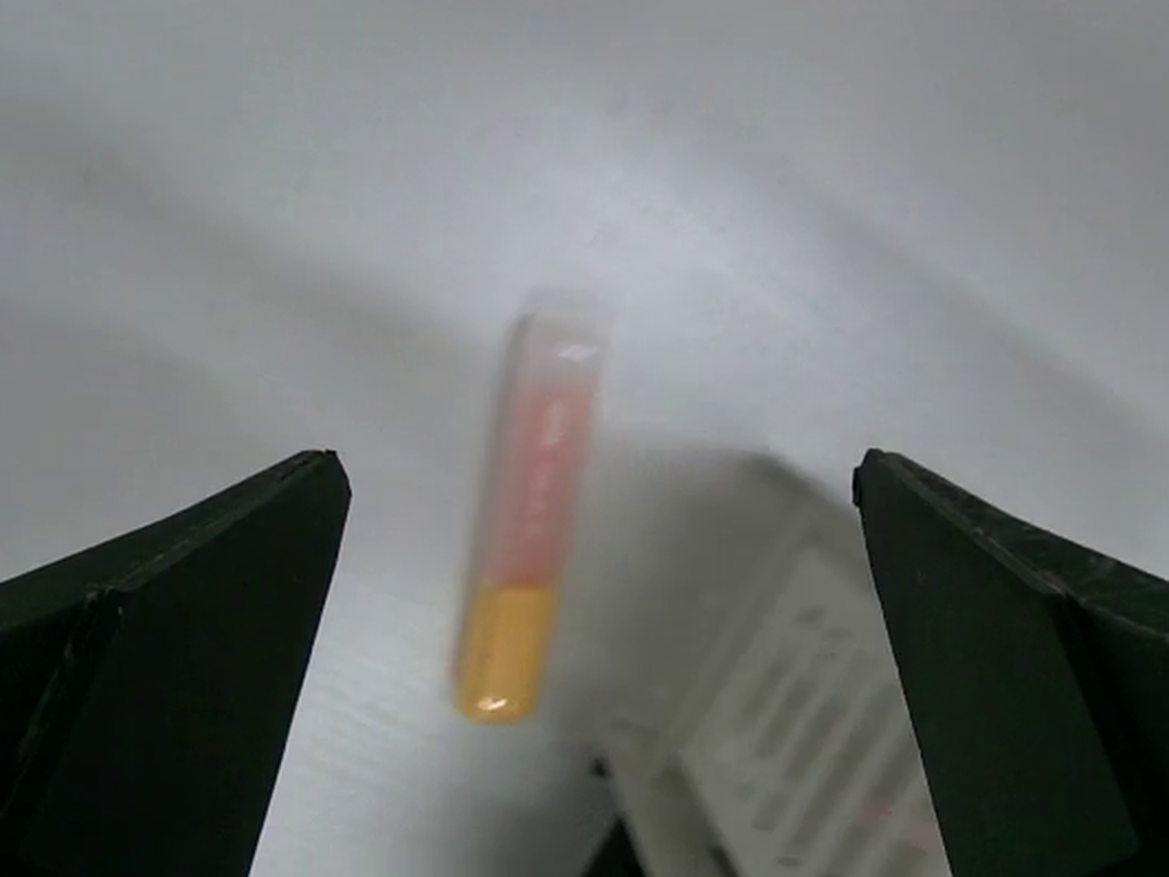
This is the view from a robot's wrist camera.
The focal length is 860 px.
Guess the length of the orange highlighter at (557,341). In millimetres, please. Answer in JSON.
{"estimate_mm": 119}

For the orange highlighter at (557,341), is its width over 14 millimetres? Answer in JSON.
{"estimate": true}

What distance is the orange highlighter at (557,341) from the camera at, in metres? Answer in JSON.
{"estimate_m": 0.24}

